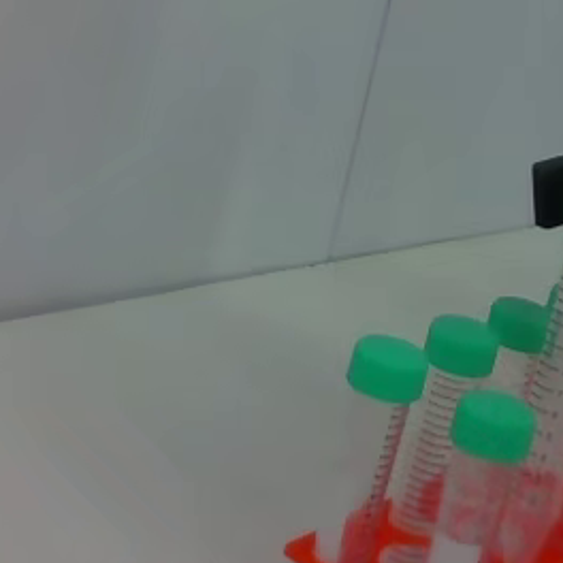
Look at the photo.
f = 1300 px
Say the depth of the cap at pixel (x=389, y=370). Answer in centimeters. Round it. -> 35 centimeters
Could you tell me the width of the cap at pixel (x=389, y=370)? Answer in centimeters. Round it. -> 2 centimeters
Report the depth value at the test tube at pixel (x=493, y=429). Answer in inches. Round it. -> 13 inches
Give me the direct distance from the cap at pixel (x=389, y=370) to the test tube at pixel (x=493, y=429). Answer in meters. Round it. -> 0.03 meters
